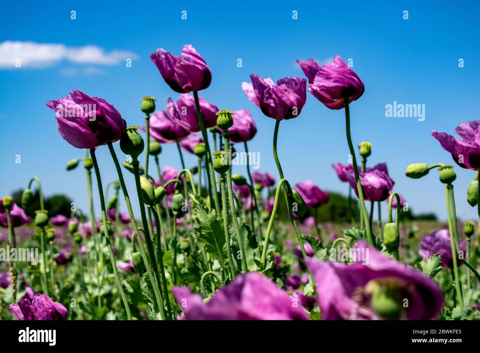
width (the poppy seed pod capsule at (132, 143)) (cm): 3
length estimate for the poppy seed pod capsule at (132, 143) (cm): 4
the wilting poppy flower at (241, 301) / the poppy seed pod capsule at (132, 143) distance (cm): 37
the poppy seed pod capsule at (132, 143) depth (from camera) (cm): 79
the purple poppy flower at (374, 288) overall length (cm): 9
